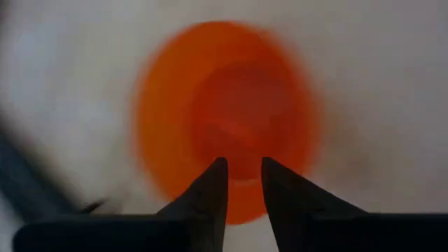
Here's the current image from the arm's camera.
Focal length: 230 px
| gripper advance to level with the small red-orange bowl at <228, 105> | 7.9 cm |
